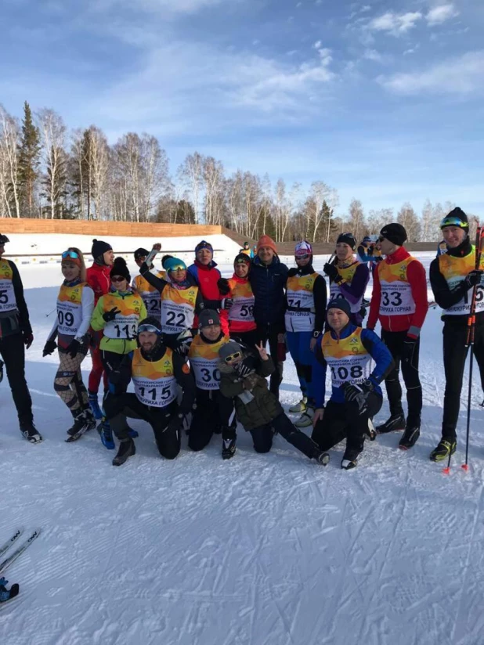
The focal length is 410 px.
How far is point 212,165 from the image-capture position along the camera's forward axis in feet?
161

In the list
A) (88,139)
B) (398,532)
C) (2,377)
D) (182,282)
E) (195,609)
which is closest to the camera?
(195,609)

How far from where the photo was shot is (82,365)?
7.28 m

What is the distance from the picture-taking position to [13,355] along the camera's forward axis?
173 inches

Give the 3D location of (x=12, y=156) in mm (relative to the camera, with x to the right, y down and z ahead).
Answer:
(-20549, -14808, 36906)

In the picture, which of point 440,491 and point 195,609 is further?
point 440,491

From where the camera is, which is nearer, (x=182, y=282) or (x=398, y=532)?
(x=398, y=532)

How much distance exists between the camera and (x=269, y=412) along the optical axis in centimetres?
391

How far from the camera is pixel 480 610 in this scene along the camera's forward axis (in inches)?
85.6

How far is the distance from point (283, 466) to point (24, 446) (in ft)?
8.95

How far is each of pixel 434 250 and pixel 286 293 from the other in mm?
43862

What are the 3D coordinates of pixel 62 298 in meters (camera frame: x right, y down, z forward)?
(-1.98, -0.26, 4.56)

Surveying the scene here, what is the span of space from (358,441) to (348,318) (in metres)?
1.12

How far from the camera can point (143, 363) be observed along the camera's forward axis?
160 inches

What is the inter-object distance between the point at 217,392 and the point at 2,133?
42.6m

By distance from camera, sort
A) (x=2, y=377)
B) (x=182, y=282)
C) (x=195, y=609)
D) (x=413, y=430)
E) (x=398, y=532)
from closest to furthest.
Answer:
(x=195, y=609) < (x=398, y=532) < (x=413, y=430) < (x=182, y=282) < (x=2, y=377)

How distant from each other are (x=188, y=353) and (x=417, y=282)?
93.5 inches

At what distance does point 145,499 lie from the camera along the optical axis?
10.8 feet

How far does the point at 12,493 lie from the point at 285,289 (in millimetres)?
3362

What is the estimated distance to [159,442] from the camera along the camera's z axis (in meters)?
3.99

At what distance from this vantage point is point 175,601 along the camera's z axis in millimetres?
2295

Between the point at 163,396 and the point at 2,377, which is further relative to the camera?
the point at 2,377

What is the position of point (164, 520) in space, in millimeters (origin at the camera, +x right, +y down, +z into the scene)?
(-563, 1443, 3012)
